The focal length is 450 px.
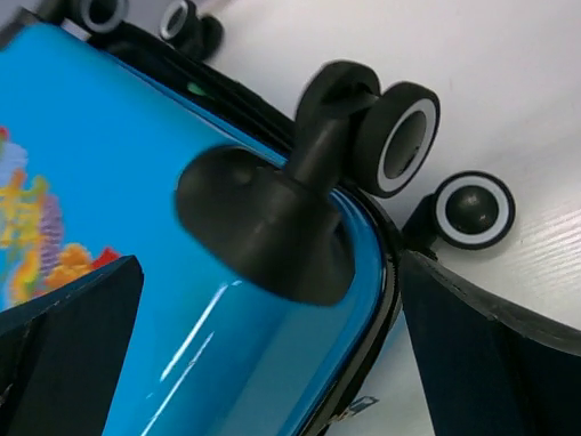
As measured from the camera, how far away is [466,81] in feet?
1.314

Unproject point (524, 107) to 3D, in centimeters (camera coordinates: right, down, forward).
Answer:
(19.4, -9.1, 37.0)

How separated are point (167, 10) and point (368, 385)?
474 millimetres

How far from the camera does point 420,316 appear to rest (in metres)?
0.130

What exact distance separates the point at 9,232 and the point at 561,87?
42.4 centimetres

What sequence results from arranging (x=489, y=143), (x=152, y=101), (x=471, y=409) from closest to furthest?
(x=471, y=409) < (x=152, y=101) < (x=489, y=143)

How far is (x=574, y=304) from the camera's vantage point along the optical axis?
1.054ft

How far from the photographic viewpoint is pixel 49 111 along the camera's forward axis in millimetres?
290

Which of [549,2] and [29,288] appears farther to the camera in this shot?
[549,2]

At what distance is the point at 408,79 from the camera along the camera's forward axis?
430 mm

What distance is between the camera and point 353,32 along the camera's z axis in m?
0.477

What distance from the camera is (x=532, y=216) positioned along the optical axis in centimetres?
34.8

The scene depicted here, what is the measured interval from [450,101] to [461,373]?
35.0 cm

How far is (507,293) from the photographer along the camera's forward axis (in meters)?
0.344

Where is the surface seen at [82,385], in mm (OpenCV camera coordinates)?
(-50, 40, 107)

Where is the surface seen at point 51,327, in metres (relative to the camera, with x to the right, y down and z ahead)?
(-0.050, 0.023, 0.092)

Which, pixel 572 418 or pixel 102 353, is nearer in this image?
pixel 572 418

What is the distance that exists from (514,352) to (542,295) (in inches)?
11.66

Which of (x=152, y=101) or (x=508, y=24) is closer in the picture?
(x=152, y=101)

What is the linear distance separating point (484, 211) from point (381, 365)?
0.151 m

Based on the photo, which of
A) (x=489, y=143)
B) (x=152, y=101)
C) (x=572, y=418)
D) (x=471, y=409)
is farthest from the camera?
(x=489, y=143)

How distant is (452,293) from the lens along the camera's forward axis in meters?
0.106

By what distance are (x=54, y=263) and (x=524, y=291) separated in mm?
325
